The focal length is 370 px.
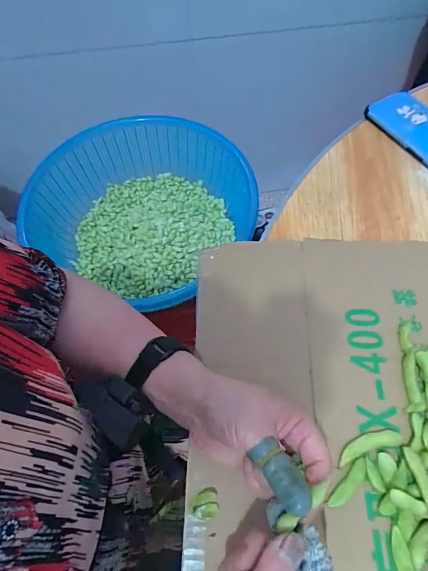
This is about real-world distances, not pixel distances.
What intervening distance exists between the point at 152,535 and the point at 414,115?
65.9 cm

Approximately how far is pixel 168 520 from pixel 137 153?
0.650 m

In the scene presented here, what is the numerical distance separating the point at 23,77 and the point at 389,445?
0.945m

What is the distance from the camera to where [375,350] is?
366 millimetres

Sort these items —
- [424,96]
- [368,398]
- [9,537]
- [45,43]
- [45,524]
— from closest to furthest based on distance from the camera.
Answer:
1. [9,537]
2. [45,524]
3. [368,398]
4. [424,96]
5. [45,43]

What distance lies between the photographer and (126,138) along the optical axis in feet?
2.372

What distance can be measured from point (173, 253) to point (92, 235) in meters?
0.200

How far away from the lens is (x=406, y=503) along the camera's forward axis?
29.4 cm

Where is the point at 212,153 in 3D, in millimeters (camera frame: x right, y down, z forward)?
(-4, -253, 705)

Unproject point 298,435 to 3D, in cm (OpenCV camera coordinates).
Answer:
(6.3, 11.3, 27.7)

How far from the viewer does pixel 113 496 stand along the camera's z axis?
0.407 meters

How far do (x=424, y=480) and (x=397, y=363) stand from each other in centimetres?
10.1

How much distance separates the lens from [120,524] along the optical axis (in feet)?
1.268

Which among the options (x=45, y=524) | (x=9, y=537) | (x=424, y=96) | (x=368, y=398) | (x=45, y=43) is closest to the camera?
(x=9, y=537)

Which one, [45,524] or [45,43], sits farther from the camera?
[45,43]

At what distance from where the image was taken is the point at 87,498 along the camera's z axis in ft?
1.095

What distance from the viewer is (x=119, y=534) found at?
1.253 ft

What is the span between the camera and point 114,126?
0.706 meters

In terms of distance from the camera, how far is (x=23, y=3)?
2.001ft

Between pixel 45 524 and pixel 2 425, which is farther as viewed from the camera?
pixel 45 524

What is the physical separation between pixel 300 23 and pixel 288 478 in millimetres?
907

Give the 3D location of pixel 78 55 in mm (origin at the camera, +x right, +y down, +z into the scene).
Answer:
(-259, -440, 705)

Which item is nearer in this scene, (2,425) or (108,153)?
(2,425)
